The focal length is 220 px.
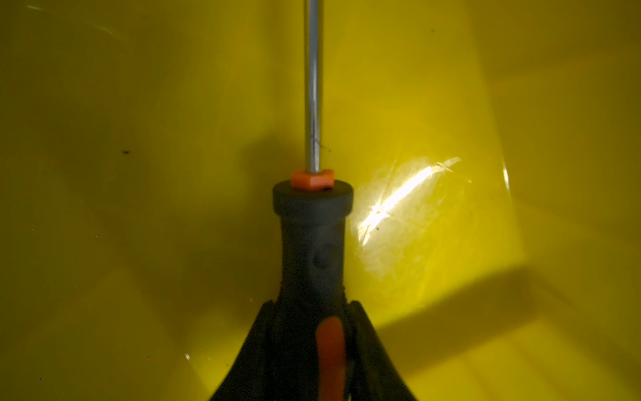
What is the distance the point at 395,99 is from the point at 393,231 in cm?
5.1

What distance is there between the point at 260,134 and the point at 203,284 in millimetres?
66

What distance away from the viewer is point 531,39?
0.067 metres

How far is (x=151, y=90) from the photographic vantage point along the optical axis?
8.1cm

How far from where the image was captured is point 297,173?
2.73 inches

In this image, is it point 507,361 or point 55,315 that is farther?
point 507,361

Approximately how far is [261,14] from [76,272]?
0.341 feet

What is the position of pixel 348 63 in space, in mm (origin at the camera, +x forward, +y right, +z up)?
(83, 11, 45)

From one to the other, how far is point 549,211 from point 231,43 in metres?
0.128

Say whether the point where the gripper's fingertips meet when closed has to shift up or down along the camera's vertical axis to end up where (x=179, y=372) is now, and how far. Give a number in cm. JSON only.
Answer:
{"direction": "down", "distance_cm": 2.2}

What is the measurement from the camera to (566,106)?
6.6 centimetres

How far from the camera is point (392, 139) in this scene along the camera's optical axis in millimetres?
89

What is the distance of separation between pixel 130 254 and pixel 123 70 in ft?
0.215

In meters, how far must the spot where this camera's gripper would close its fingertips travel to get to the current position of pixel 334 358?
0.028

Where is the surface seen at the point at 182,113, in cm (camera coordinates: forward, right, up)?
(8.3, -5.0, 2.8)

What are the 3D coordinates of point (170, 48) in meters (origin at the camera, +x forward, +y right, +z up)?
(0.079, -0.052, 0.048)

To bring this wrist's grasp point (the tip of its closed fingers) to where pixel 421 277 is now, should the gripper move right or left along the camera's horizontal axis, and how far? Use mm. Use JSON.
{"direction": "right", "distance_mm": 48}

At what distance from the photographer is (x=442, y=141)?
0.294 feet

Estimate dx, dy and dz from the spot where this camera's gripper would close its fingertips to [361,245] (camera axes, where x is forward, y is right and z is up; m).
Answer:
(0.005, 0.020, 0.030)

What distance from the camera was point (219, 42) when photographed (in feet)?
0.260

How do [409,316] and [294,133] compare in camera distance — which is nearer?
[294,133]

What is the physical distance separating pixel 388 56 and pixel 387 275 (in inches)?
3.34

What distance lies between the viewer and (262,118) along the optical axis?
8.5 centimetres

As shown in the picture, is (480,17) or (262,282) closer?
(480,17)

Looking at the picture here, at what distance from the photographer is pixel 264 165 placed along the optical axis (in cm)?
8.9
